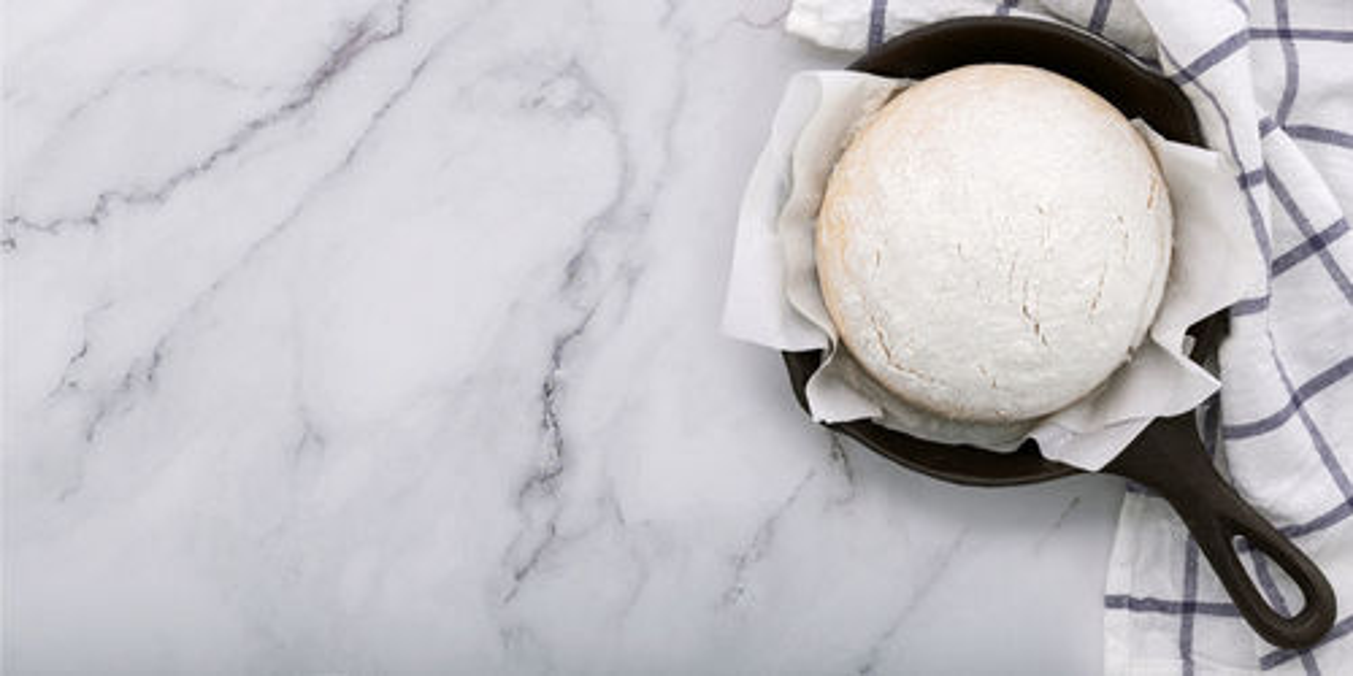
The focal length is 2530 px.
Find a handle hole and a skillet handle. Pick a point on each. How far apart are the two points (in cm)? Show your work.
Handle hole: at (1270, 577), depth ~ 142.8 cm
Skillet handle: at (1221, 525), depth ~ 140.2 cm
Gap across the image ~ 4.5 cm
Depth gap = 142.8 - 140.2 = 2.6 cm
Distance = sqrt(gap across the image**2 + depth gap**2) = sqrt(4.5**2 + 2.6**2) = 5.2 cm
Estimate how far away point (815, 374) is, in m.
1.381
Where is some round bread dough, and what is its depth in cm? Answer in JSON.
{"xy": [994, 244], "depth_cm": 130.9}
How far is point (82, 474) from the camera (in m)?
1.499
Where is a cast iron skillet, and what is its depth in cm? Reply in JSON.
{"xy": [1159, 442], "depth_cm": 139.7}
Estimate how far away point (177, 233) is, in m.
1.490
